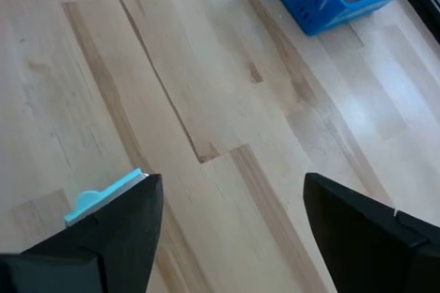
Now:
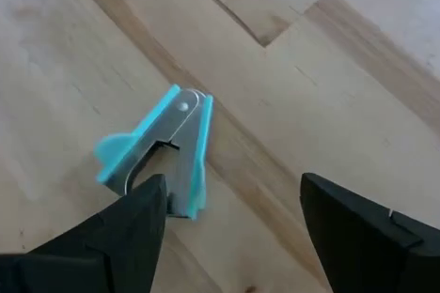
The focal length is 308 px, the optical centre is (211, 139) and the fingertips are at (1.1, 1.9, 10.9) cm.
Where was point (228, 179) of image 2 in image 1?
[157, 257]
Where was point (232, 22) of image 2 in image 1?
[186, 140]
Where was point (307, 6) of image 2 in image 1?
[232, 147]
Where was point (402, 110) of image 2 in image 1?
[267, 233]
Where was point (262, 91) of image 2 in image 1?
[191, 192]
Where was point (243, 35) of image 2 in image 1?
[190, 151]
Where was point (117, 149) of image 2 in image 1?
[88, 201]
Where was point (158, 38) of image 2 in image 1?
[134, 130]
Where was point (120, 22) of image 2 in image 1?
[111, 106]
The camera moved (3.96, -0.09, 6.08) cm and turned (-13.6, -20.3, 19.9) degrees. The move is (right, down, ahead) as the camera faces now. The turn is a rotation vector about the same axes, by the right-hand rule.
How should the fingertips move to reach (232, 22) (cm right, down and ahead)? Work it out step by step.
Match in image 1: (186, 140)
Lens distortion: small
With the camera's turn undone = (186, 140) rotated by (13.6, 20.3, -19.9) degrees = (285, 54)
Shift in x = 285 - 232 = 53 px
Pixels from centre = 285 - 211 = 74 px
Depth = (focal length * move right - pixels from centre * move ahead) / shift = (308 * 3.96 - 74 * 6.08) / 53 = (1219.68 - 449.92) / 53 = 769.76 / 53 = 14.5 cm
Right of the camera = (x - centre x) * depth / focal length = (232 - 211) * 14.5 / 308 = 1.0 cm
Down from the camera = (y - centre y) * depth / focal length = (22 - 139) * 14.5 / 308 = -5.5 cm
From the fingertips = (right, down, depth) - fingertips = (1.0, -5.5, 14.5) - (1.1, 1.9, 10.9) = (-0.1, -7.4, 3.6) cm
Between the fingers? no
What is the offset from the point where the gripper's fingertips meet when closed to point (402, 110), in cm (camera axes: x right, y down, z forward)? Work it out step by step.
Match in image 1: (267, 233)
Lens distortion: small
With the camera's turn undone = (267, 233) rotated by (13.6, 20.3, -19.9) degrees = (407, 119)
Shift in y = 119 - 110 = 9 px, too small to triangulate
Estimated depth ~ 13.1 cm
Right of the camera = (x - centre x) * depth / focal length = (402 - 211) * 13.1 / 308 = 8.1 cm
Down from the camera = (y - centre y) * depth / focal length = (110 - 139) * 13.1 / 308 = -1.2 cm
From the fingertips = (right, down, depth) - fingertips = (8.1, -1.2, 13.1) - (1.1, 1.9, 10.9) = (7.0, -3.1, 2.2) cm
Between the fingers? no
